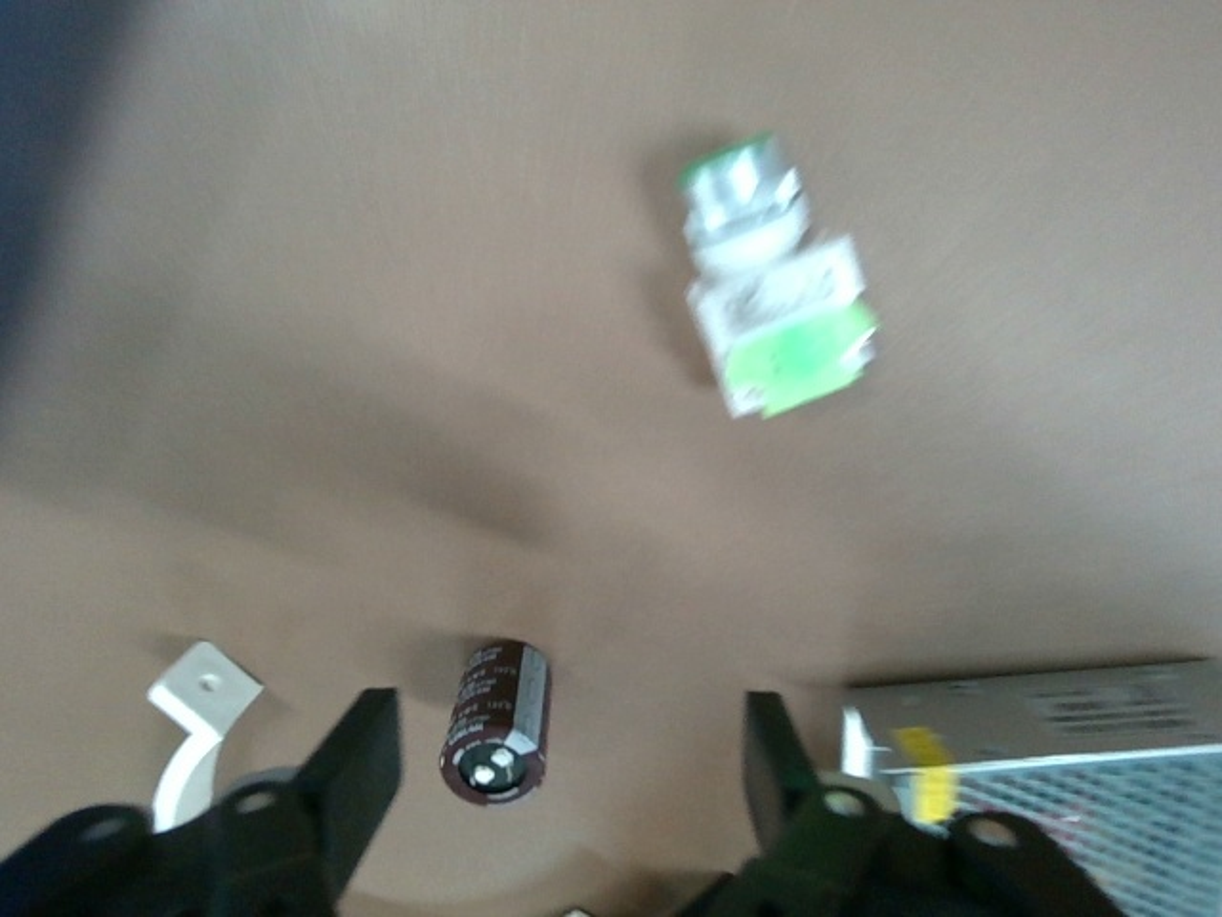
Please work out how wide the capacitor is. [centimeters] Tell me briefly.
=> Maybe 2.8 centimeters.
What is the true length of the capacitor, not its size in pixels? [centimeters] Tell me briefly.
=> Probably 4.9 centimeters.
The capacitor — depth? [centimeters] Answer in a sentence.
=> That's 20.5 centimeters.
